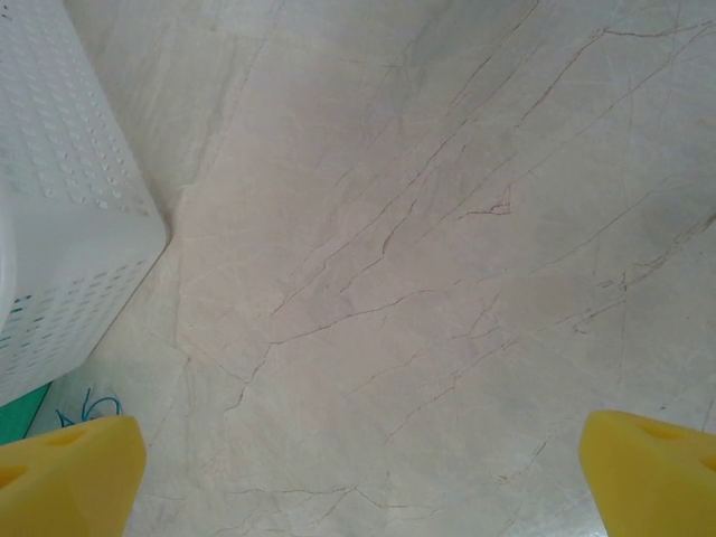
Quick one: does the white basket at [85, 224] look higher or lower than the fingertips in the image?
Higher

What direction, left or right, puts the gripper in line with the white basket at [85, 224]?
Left

